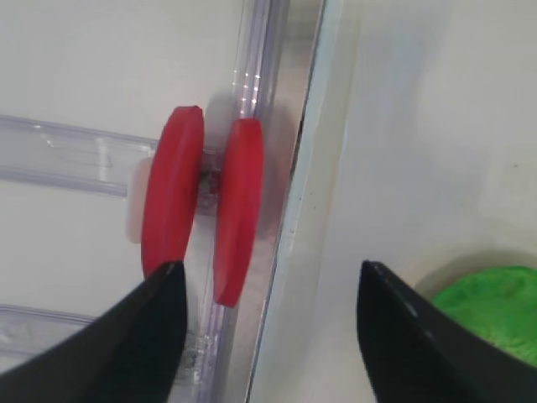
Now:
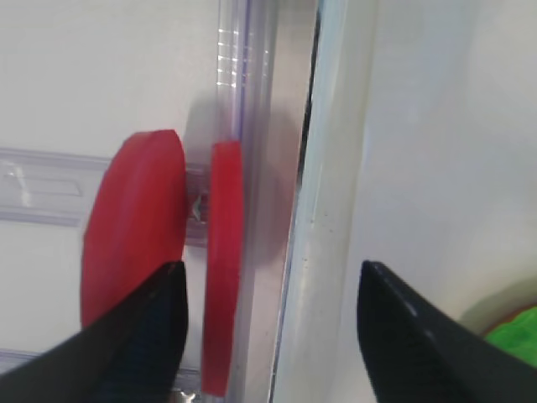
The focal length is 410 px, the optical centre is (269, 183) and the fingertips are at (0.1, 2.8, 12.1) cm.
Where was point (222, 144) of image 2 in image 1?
[245, 121]
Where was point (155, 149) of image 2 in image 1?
[192, 123]
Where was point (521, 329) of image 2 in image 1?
[460, 291]
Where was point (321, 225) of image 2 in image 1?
[307, 202]
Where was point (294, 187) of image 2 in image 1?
[289, 172]
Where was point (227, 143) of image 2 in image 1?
[250, 121]
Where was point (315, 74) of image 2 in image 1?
[312, 83]
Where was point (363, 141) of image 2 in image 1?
[345, 138]
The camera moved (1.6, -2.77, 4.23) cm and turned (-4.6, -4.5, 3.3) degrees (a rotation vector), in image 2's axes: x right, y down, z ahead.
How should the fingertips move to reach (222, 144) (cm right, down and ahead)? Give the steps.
Match in image 1: (245, 121)
Lens distortion: small
With the camera's turn undone = (245, 121) rotated by (4.6, 4.5, -3.3) degrees = (273, 88)
Parallax in y = 88 - 144 = -56 px
Pixels from centre = 88 - 183 = -95 px
Depth = (focal length * move down - pixels from centre * move ahead) / parallax = (410 * (-2.77) - (-95) * 4.23) / (-56) = (-1135.7 - (-401.85)) / (-56) = -733.85 / (-56) = 13.1 cm
Right of the camera = (x - centre x) * depth / focal length = (222 - 269) * 13.1 / 410 = -1.5 cm
Down from the camera = (y - centre y) * depth / focal length = (144 - 183) * 13.1 / 410 = -1.2 cm
From the fingertips = (right, down, depth) - fingertips = (-1.5, -1.2, 13.1) - (0.1, 2.8, 12.1) = (-1.6, -4.0, 1.0) cm
Between the fingers? no
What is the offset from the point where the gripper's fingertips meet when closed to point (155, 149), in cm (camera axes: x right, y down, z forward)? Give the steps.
Match in image 1: (192, 123)
Lens distortion: small
With the camera's turn undone = (192, 123) rotated by (4.6, 4.5, -3.3) degrees = (220, 93)
Parallax in x = 220 - 155 = 65 px
Pixels from centre = 220 - 269 = -49 px
Depth = (focal length * move right - pixels from centre * move ahead) / parallax = (410 * 1.6 - (-49) * 4.23) / 65 = (656 - (-207.27)) / 65 = 863.27 / 65 = 13.3 cm
Right of the camera = (x - centre x) * depth / focal length = (155 - 269) * 13.3 / 410 = -3.7 cm
Down from the camera = (y - centre y) * depth / focal length = (149 - 183) * 13.3 / 410 = -1.1 cm
From the fingertips = (right, down, depth) - fingertips = (-3.7, -1.1, 13.3) - (0.1, 2.8, 12.1) = (-3.8, -3.9, 1.2) cm
Between the fingers? no
